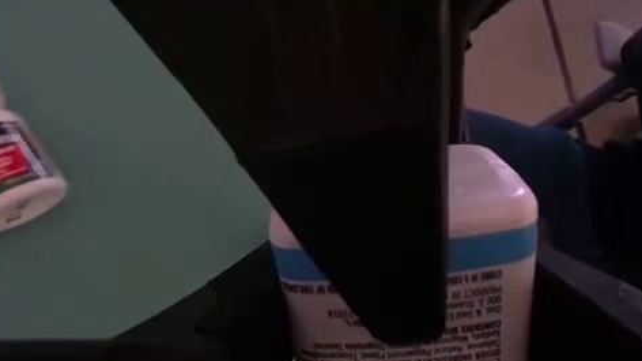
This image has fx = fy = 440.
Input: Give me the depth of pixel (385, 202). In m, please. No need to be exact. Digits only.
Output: 0.06
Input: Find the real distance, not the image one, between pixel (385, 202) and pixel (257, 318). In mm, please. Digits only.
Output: 28
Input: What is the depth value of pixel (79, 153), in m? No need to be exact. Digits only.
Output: 0.23
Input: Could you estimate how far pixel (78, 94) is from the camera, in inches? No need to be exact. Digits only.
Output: 9
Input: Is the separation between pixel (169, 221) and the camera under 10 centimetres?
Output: no
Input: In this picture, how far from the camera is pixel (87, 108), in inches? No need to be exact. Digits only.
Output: 9
